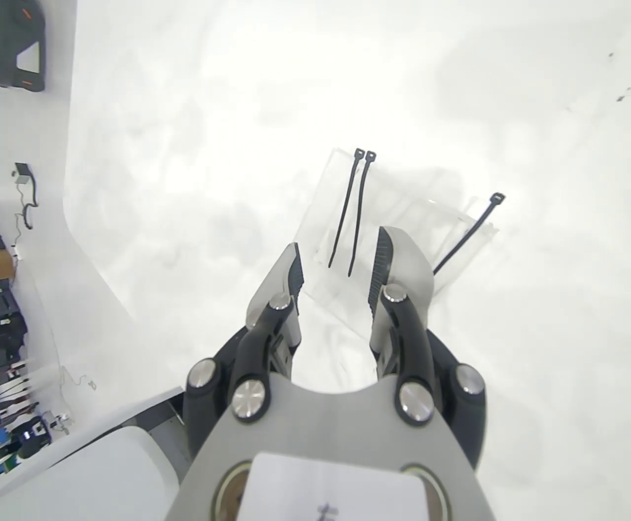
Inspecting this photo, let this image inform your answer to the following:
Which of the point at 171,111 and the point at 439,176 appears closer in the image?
the point at 439,176

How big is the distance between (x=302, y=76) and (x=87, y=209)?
404 millimetres

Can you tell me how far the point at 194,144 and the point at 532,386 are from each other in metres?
0.343

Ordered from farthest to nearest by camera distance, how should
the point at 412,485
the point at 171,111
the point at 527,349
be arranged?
1. the point at 171,111
2. the point at 527,349
3. the point at 412,485

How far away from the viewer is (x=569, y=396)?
13.1 centimetres

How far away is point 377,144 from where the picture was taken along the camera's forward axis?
0.506 ft

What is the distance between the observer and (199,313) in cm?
26.7

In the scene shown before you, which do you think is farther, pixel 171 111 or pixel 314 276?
pixel 171 111

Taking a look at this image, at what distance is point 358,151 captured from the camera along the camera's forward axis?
160 mm

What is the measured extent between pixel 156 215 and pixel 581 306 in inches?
15.54

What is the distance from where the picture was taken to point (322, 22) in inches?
6.20

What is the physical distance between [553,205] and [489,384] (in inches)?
4.71

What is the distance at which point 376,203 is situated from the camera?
16.1 centimetres

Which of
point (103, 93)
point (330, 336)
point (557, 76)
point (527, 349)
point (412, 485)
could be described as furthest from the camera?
point (103, 93)

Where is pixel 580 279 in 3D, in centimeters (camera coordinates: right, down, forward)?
(13.5, 2.0, 12.1)

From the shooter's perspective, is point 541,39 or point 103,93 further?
point 103,93

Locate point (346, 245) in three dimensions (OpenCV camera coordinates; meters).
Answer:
(0.009, 0.002, 0.176)

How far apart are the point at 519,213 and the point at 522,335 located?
0.075 meters

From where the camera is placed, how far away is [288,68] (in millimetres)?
174

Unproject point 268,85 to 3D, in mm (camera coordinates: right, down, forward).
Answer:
(-55, -132, 183)

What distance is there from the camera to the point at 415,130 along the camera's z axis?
0.143 metres

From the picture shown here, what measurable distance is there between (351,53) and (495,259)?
16.8 centimetres

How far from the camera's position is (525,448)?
0.145 meters
